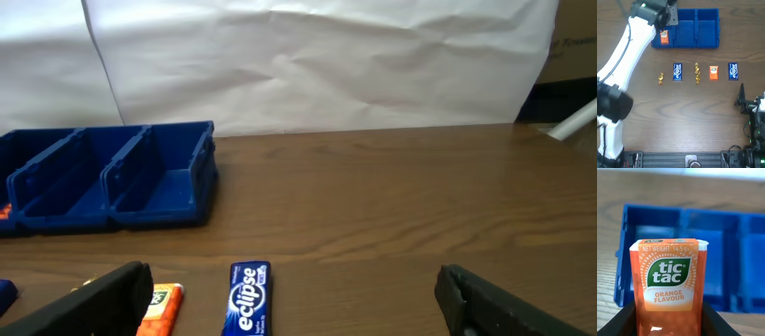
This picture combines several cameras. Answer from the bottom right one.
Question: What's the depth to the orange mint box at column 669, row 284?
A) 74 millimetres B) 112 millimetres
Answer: A

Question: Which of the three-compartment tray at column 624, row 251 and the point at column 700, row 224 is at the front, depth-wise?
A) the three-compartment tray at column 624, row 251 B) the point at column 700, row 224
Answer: A

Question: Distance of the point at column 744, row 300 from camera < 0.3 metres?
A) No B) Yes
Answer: B

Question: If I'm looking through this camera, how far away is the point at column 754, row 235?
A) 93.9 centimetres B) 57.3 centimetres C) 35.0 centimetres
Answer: C

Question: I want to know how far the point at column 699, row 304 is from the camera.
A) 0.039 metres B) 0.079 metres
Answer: B

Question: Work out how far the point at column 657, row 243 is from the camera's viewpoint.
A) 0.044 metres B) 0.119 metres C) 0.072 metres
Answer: C

